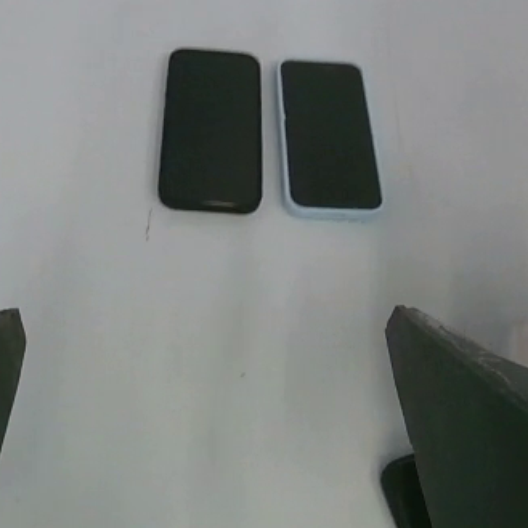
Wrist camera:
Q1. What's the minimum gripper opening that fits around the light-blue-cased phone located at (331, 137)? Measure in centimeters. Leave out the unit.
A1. 6.9

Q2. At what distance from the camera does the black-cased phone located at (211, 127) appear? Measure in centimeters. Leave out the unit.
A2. 47.6

